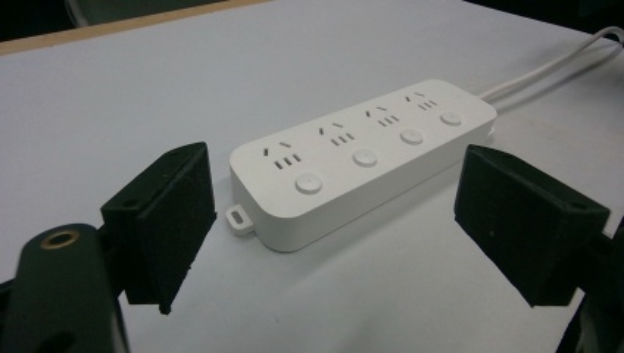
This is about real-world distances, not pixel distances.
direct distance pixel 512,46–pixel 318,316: 0.457 metres
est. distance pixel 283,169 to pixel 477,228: 0.117 metres
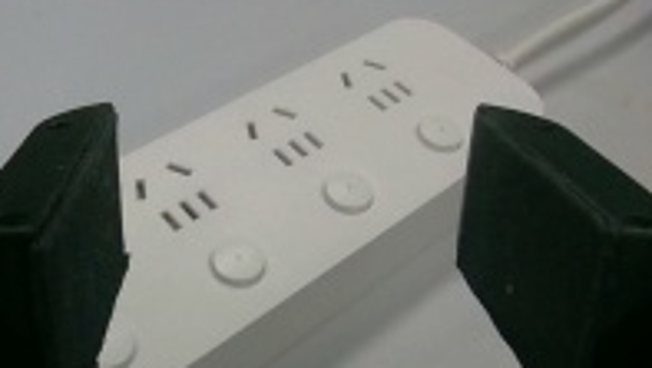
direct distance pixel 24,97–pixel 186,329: 0.139 metres
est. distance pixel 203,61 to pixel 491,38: 0.131 metres
